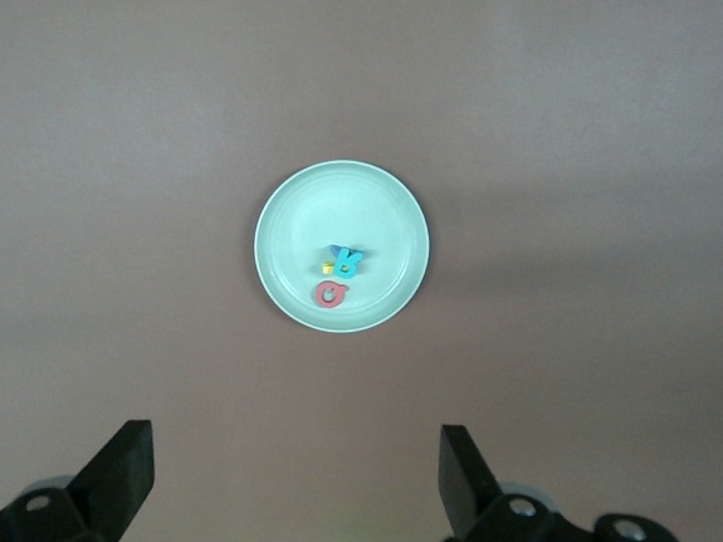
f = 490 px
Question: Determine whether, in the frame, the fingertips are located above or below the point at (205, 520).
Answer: above

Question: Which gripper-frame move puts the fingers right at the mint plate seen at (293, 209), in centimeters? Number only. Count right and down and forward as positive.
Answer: [-3.1, -9.0, 41.5]

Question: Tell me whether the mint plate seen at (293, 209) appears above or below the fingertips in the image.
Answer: above

